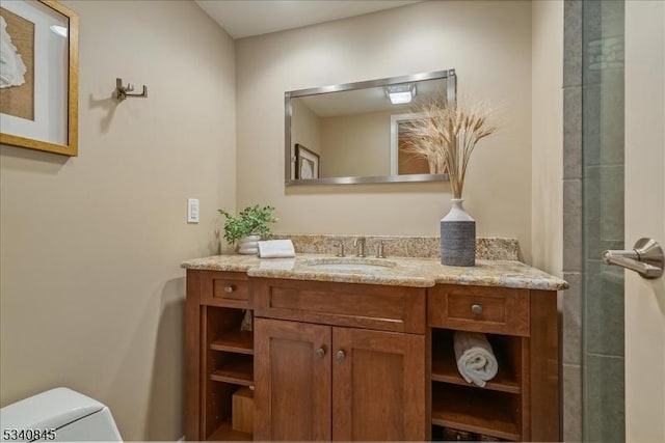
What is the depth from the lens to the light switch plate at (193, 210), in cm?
164.0
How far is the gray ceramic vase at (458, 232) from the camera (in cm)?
131.7
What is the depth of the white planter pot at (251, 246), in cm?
175.2
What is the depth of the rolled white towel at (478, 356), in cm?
110.6
